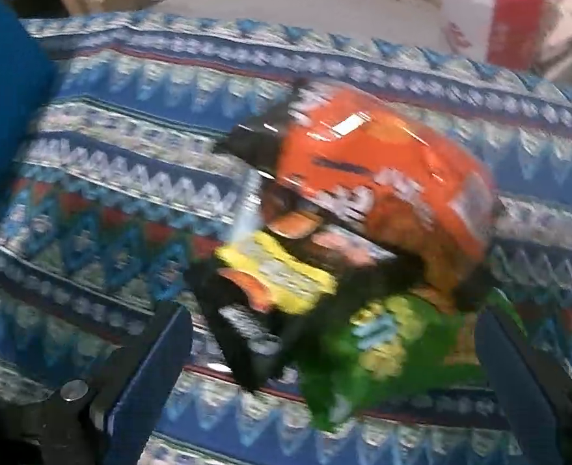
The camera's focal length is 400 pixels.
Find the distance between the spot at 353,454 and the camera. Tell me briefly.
Roughly 21.4 cm.
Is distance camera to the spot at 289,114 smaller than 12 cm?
nope
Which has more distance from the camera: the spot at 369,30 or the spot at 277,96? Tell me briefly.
My answer is the spot at 369,30.
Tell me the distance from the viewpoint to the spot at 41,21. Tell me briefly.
33.6 cm.
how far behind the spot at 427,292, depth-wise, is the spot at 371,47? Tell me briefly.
About 6.9 cm.
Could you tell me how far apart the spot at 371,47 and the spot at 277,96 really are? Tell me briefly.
About 7.6 cm.
